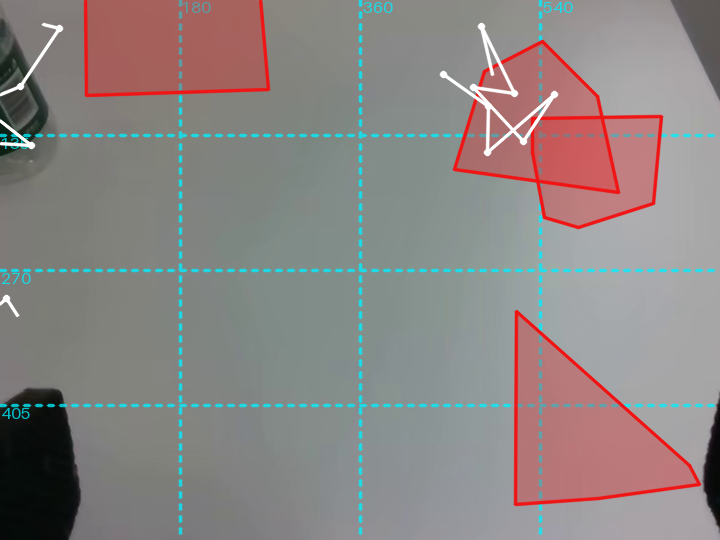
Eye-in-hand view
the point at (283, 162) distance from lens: 0.463 metres
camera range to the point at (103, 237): 0.430 metres
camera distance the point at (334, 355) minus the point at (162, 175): -0.071 metres
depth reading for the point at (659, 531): 0.334 metres
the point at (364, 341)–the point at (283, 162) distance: 0.133 metres
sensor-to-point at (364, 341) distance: 0.390 metres
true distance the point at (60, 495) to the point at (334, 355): 0.271 metres
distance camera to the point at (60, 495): 0.115 metres
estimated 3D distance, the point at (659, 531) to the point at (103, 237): 0.315 metres
